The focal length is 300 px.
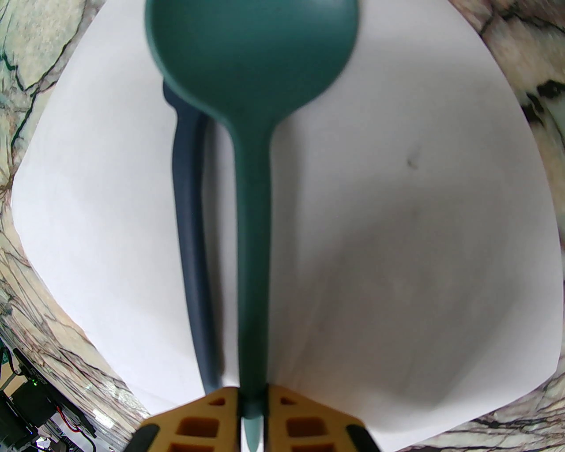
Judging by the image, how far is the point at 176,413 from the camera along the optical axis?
0.215 ft

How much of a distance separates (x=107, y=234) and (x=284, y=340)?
0.233 ft

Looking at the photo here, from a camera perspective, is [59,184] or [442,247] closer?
[442,247]

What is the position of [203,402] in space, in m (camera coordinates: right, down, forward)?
(-0.015, 0.050, 0.073)

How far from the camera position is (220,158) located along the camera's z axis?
7.0 cm

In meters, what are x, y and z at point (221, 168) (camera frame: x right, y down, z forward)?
(-0.008, -0.015, 0.071)

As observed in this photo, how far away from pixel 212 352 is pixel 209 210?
1.94 inches

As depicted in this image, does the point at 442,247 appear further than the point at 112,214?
No

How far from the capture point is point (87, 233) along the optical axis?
10.4 centimetres

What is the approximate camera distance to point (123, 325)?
11.6cm

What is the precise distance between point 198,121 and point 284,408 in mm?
77

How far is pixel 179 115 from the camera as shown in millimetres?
66

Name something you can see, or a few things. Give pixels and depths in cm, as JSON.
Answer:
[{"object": "spoon", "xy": [252, 220], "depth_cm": 6.4}]

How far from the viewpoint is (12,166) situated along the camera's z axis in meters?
0.125

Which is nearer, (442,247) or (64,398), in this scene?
(442,247)

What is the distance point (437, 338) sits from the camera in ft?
0.208

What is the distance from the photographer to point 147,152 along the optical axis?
0.259 feet
